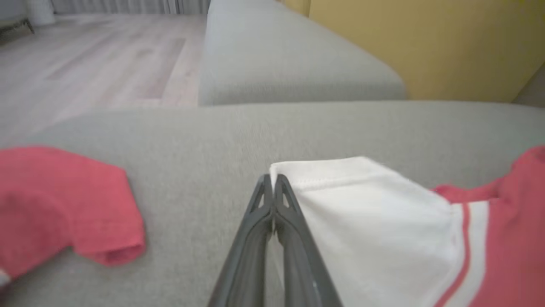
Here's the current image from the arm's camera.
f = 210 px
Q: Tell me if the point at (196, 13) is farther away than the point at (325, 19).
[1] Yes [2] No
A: 1
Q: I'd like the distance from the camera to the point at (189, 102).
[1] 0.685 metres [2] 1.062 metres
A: 2
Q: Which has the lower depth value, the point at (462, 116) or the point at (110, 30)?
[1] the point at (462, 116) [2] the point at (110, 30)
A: 1
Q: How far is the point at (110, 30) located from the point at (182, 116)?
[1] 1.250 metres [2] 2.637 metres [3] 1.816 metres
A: 2
